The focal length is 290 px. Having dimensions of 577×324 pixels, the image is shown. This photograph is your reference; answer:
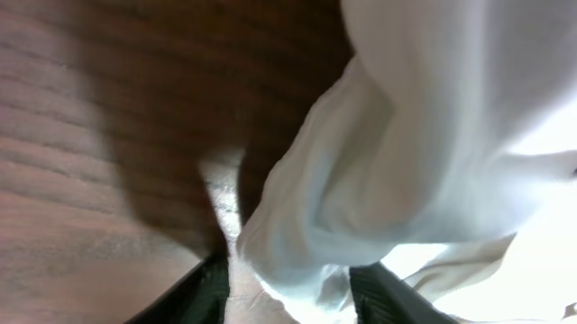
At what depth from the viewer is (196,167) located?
0.245 ft

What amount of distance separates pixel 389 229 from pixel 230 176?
42 millimetres

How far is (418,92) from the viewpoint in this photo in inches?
2.31

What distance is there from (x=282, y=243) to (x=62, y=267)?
0.066 meters

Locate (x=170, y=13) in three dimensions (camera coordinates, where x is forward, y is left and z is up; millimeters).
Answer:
(56, 23, 29)

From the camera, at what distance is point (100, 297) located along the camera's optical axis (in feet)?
0.308

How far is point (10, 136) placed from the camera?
0.063 metres

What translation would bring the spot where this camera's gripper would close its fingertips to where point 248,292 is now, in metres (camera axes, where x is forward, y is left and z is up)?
(0.010, 0.014, -0.013)

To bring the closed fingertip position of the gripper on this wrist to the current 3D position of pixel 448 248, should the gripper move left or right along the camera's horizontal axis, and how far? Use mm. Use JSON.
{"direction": "right", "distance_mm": 52}

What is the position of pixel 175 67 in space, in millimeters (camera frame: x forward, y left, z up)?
(61, 24, 20)

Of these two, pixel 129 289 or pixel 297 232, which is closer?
pixel 297 232

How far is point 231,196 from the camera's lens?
8.1 centimetres

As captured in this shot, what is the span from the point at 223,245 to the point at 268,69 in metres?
0.055

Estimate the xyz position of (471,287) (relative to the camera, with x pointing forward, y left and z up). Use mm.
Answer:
(97, -61, -42)

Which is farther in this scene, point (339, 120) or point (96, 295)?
point (96, 295)

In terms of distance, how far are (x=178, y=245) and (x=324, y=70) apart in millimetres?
65

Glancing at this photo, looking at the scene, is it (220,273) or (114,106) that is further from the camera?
(220,273)

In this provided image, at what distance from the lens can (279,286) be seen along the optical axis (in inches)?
3.28

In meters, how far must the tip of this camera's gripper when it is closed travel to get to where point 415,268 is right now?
0.043

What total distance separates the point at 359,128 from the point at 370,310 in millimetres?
48

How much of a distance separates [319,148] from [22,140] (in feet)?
0.217

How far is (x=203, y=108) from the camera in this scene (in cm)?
6.7

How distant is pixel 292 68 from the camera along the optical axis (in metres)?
0.065

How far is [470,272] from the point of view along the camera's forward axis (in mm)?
97
